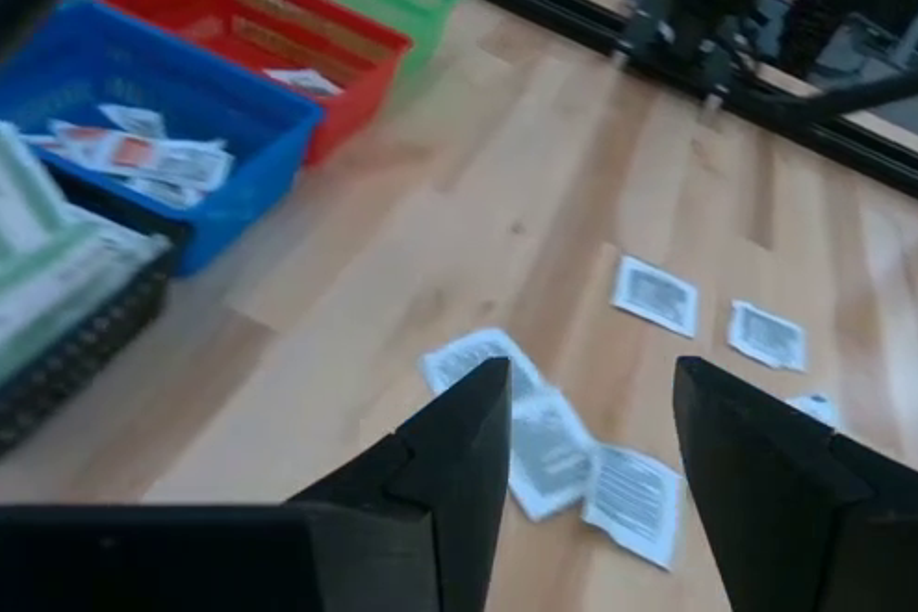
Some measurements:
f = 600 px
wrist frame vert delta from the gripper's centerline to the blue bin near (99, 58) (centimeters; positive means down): -6.1
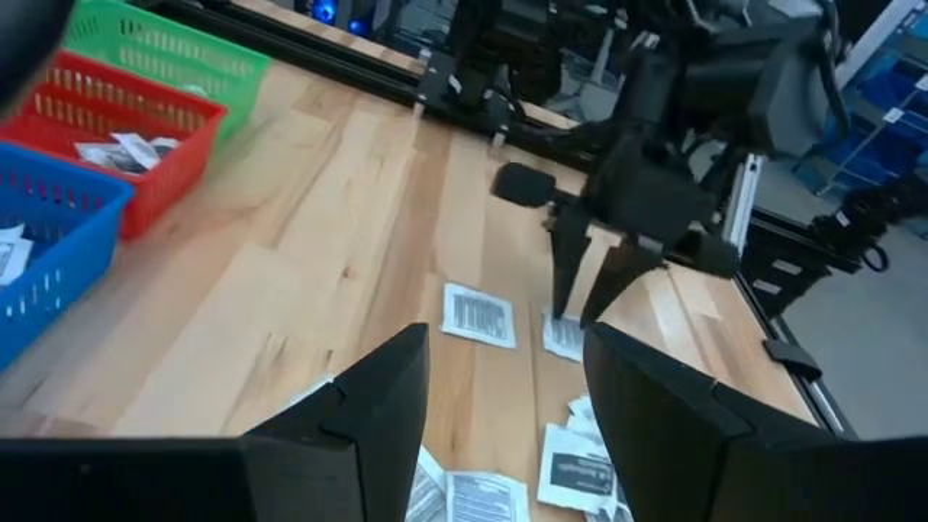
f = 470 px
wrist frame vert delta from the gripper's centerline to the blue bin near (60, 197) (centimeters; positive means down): -0.3
